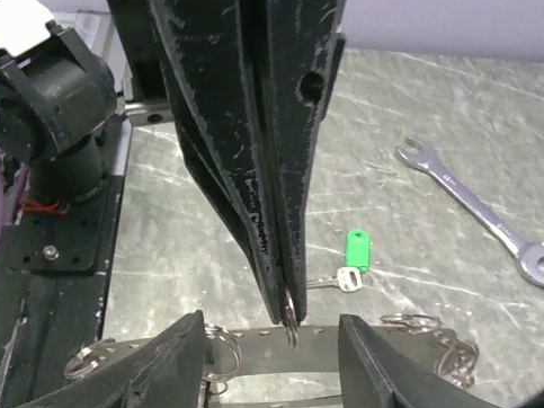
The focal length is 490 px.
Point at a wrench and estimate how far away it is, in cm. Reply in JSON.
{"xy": [420, 159], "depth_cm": 54.8}
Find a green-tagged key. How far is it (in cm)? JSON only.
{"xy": [357, 238], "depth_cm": 47.7}
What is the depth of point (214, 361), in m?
0.389
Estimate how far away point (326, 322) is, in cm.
42.4
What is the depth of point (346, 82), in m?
0.616
